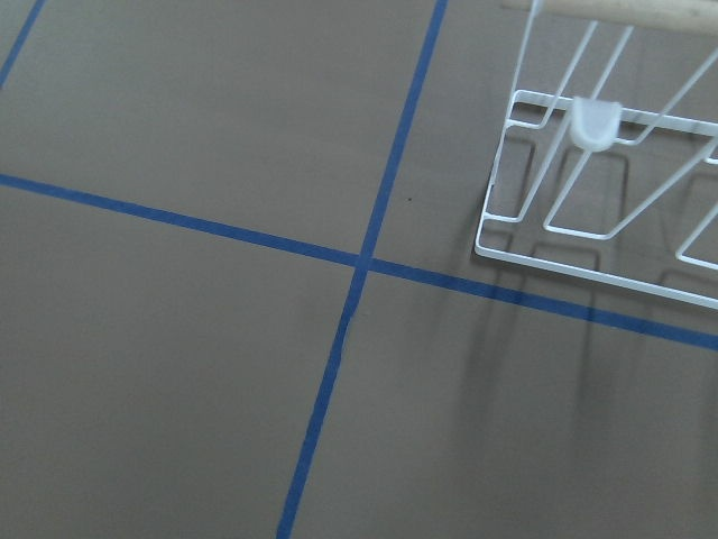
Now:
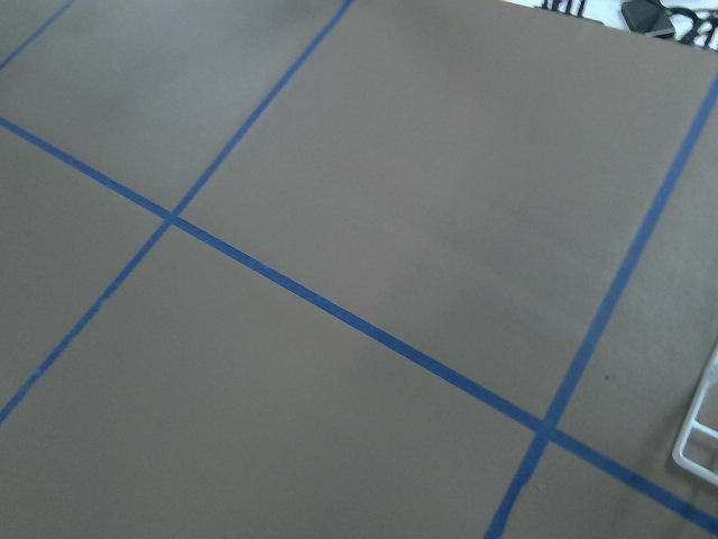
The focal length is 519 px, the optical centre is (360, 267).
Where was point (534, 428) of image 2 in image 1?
[353, 264]
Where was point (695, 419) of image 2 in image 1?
[485, 211]
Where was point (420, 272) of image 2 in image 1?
[222, 152]
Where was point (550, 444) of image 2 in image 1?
[369, 273]
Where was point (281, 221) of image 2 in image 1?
[73, 142]
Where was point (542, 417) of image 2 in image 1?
[358, 252]
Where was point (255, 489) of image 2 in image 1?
[105, 401]
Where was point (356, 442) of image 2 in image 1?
[193, 329]
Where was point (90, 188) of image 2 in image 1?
out of view
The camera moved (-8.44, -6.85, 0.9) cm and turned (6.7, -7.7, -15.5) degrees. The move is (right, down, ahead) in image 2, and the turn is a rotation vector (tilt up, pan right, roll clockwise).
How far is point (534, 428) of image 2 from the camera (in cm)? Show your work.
Match in image 1: (353, 264)
Lens distortion: small
With the camera's turn undone = (353, 264) rotated by (-6.7, 7.7, 15.5) degrees = (415, 332)
Shift in x = 415 - 534 = -119 px
Pixels from centre = 415 - 360 = 55 px
Depth = (focal length * move right - pixels from centre * move ahead) / shift = (519 * (-8.44) - 55 * 0.9) / (-119) = (-4380.36 - 49.5) / (-119) = -4429.86 / (-119) = 37.2 cm
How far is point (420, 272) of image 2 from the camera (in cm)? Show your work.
Match in image 1: (222, 152)
Lens distortion: small
With the camera's turn undone = (222, 152) rotated by (-6.7, 7.7, 15.5) degrees = (322, 194)
Shift in x = 322 - 420 = -98 px
Pixels from centre = 322 - 360 = -38 px
Depth = (focal length * move right - pixels from centre * move ahead) / shift = (519 * (-8.44) - (-38) * 0.9) / (-98) = (-4380.36 - (-34.2)) / (-98) = -4346.16 / (-98) = 44.3 cm
